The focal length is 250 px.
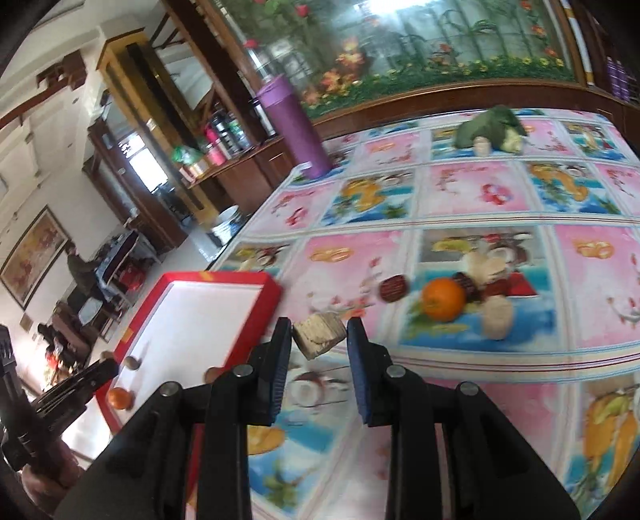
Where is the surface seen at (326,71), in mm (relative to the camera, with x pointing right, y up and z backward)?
(49, 1012, -1005)

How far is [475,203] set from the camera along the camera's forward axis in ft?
0.74

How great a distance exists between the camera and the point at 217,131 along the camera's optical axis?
61.53 inches

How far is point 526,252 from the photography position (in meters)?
0.16

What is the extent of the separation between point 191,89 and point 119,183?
2.72m

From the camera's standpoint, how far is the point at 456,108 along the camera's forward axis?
85.4 centimetres

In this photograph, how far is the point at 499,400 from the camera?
101mm

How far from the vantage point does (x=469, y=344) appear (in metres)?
0.14

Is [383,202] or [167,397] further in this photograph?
[383,202]

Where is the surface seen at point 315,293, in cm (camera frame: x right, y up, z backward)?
(-0.2, -3.0, -24.5)

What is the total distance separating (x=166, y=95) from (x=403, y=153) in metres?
2.24

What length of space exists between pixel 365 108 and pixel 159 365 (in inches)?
50.86

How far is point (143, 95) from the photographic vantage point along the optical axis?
4.242 feet

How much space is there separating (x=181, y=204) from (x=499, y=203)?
4.68 meters

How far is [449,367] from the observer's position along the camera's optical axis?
5.34 inches

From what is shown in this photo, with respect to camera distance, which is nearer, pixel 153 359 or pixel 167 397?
pixel 167 397

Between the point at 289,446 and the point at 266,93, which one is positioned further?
the point at 266,93
